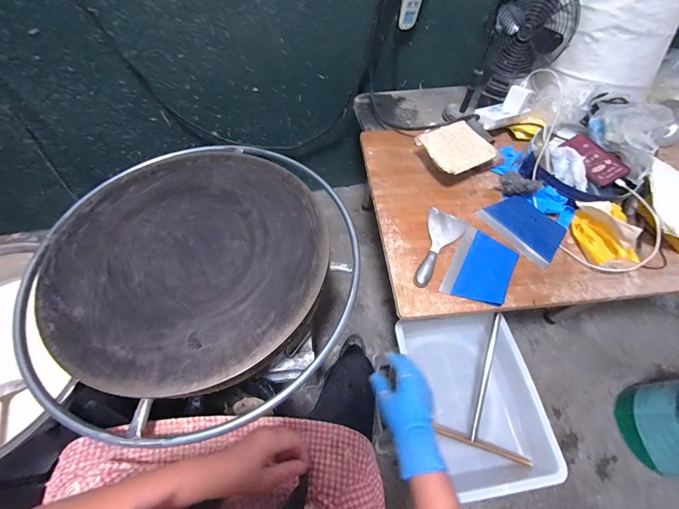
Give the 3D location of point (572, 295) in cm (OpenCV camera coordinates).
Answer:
(49.4, 8.7, 63.2)

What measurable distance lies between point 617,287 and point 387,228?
510mm

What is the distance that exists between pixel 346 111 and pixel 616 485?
1509mm

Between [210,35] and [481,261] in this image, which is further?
[210,35]

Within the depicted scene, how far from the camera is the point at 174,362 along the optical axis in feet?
1.711

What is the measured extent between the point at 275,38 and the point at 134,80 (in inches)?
17.12

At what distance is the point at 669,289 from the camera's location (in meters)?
0.652

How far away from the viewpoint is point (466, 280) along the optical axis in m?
0.639

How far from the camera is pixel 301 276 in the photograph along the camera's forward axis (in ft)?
1.992

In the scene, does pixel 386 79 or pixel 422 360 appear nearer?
pixel 422 360

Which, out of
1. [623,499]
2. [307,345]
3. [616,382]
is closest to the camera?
[307,345]

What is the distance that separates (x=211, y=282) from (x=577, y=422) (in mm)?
1253

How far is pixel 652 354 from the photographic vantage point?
1.120 meters

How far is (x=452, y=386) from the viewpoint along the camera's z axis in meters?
0.740

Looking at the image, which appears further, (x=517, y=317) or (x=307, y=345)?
(x=517, y=317)

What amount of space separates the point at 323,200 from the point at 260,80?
1.889 ft

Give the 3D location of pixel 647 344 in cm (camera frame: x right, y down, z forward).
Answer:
(117.3, 34.4, 113.7)

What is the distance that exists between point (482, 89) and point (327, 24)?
0.498 metres

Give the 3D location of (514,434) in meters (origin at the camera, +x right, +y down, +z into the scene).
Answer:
(0.409, 0.420, 0.696)

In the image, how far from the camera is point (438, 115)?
0.948 meters

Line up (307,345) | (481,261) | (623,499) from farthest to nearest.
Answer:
(623,499)
(307,345)
(481,261)

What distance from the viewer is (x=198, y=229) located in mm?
666

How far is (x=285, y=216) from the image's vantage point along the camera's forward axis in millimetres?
679
